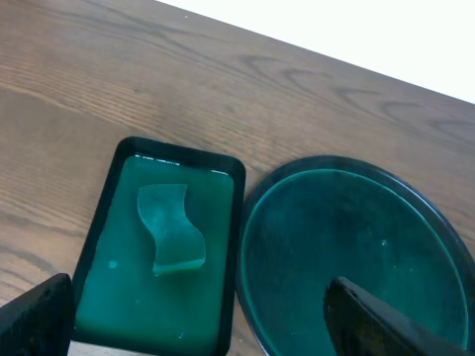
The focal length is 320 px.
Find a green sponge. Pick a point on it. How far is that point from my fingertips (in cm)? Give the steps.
Where the fingertips would meet: at (196, 292), depth ~ 9.5 cm
Green sponge: at (179, 238), depth ~ 41.5 cm
Forward = object depth - fingertip depth = 41.5 - 9.5 = 32.0 cm
Right of the fingertips ~ -2.5 cm
Down from the fingertips ~ 4.4 cm
Distance = sqrt(forward**2 + right**2 + down**2) = sqrt(32.0**2 + (-2.5)**2 + 4.4**2) = 32.4 cm
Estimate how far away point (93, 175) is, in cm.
47.3
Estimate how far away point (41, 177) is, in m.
0.460
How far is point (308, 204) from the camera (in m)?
0.498
